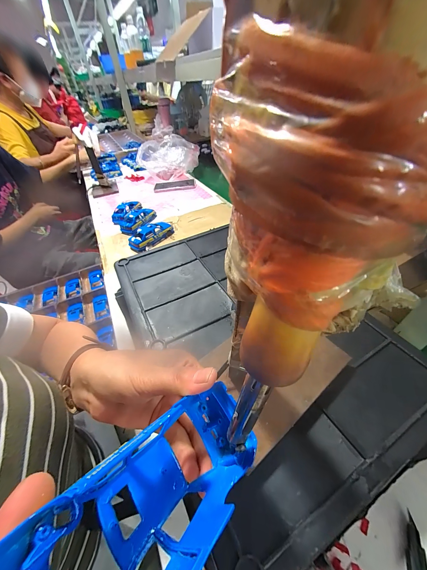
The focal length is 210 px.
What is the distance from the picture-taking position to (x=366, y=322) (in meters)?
0.27

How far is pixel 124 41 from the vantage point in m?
1.52

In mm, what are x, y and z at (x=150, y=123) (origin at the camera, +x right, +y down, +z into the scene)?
(-456, -1171, 1554)

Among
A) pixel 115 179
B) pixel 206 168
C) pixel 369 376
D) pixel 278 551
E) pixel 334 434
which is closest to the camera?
pixel 278 551

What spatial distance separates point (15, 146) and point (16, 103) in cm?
24.6

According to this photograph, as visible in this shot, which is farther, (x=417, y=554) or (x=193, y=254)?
(x=193, y=254)

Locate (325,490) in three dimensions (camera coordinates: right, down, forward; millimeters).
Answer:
(88, 161, 168)

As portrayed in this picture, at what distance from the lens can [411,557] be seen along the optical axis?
0.632ft

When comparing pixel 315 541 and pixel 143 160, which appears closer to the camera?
pixel 315 541

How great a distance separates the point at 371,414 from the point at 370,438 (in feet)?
0.07

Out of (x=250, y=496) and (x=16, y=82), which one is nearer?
(x=250, y=496)

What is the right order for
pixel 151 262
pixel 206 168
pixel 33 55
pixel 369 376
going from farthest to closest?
pixel 33 55, pixel 206 168, pixel 151 262, pixel 369 376

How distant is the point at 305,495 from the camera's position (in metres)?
0.17

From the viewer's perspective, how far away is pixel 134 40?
1.28m

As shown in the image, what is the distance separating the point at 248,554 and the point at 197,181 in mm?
986

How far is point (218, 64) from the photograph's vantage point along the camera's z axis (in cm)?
56.1

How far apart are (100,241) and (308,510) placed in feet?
2.25

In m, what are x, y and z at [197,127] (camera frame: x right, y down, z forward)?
(-0.095, -0.964, 1.306)

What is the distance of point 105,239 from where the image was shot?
24.81 inches

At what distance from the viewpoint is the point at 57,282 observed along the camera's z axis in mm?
818

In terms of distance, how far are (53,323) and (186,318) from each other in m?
0.21

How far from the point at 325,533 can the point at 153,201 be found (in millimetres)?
877

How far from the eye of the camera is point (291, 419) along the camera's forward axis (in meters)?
0.19
